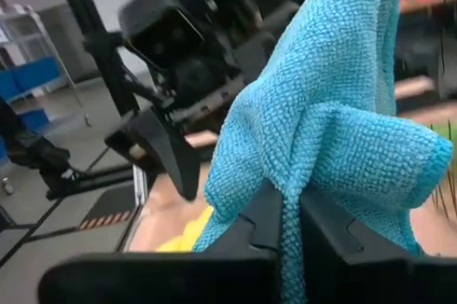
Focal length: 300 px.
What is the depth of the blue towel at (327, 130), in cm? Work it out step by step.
Physical size ≈ 6.9 cm
Edge pixels: (235, 100), (444, 170)
Apparent size = √((444 - 235)² + (170 - 100)²) = 220 px
Depth = focal length × physical size / apparent size = 300 × 6.9 / 220 = 9.4 cm
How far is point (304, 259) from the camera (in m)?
0.084
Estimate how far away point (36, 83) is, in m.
3.321
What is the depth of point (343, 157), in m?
0.094
